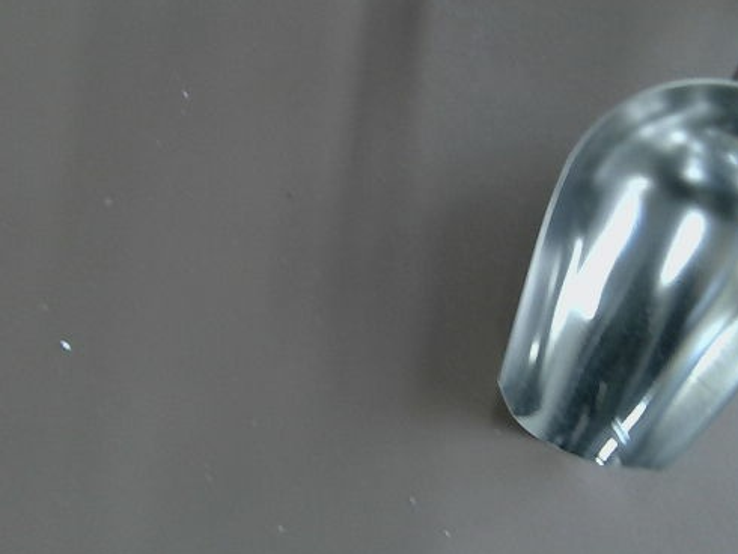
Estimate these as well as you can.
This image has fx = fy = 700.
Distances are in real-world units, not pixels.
Between the spot at (98, 532) and the spot at (365, 76), the distance is 8 inches.
The range from the camera to the spot at (217, 8) is 12 inches.
The camera is separated from the spot at (536, 33) by 11 inches.
The spot at (79, 208) is at a depth of 12 inches.
From where the picture was taken, the spot at (365, 76) is about 11 inches away.
In camera coordinates, the spot at (366, 158) has a depth of 11 inches.
The spot at (98, 532) is at a depth of 11 inches.
The camera depth at the spot at (326, 182) is 11 inches.
